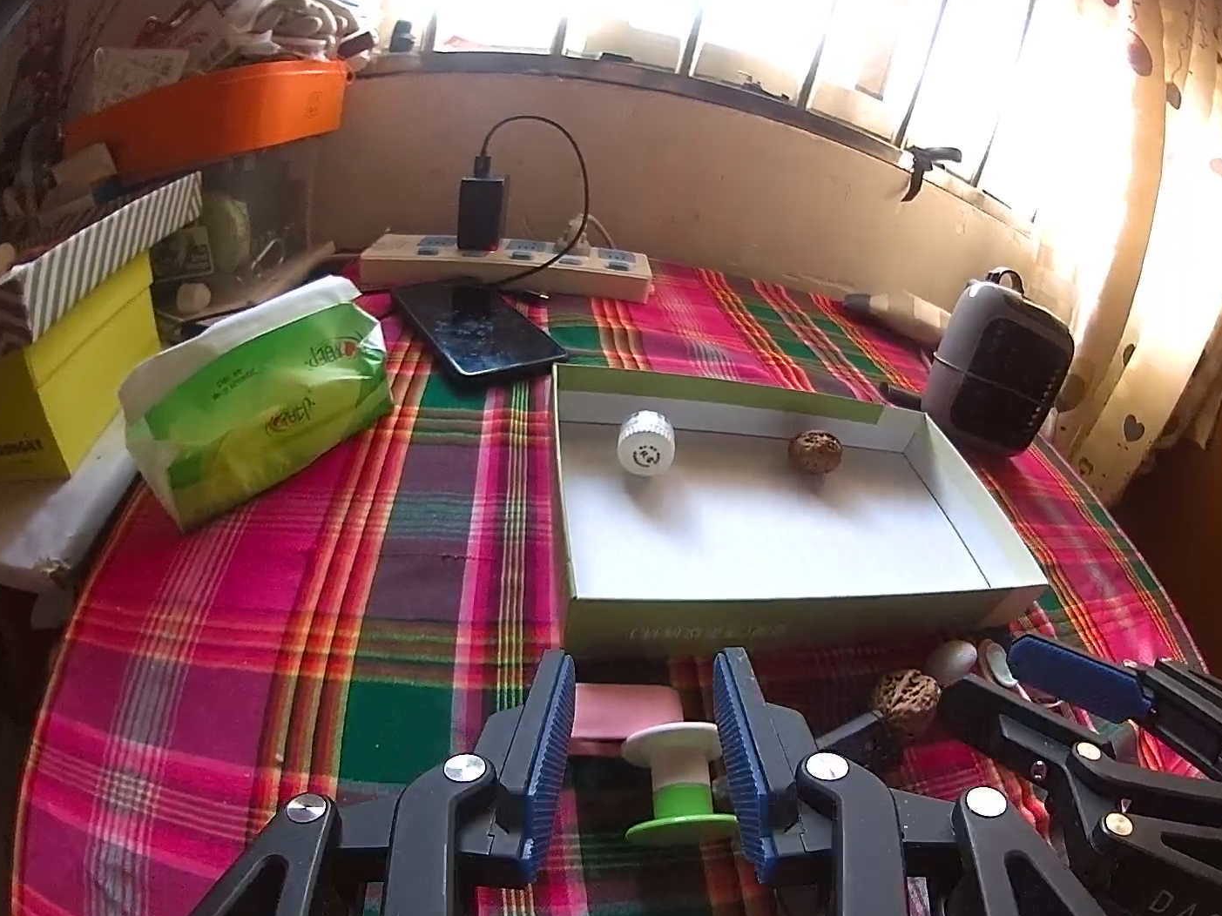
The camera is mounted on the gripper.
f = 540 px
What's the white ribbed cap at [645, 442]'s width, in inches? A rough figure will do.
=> 1 in
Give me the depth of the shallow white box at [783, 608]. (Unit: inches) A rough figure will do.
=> 7 in
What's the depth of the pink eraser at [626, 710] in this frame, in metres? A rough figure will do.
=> 0.15 m
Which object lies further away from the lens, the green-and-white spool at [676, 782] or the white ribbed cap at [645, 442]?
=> the white ribbed cap
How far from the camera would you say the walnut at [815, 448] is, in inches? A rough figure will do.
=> 11 in
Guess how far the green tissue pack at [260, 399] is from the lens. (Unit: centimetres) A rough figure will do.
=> 19 cm
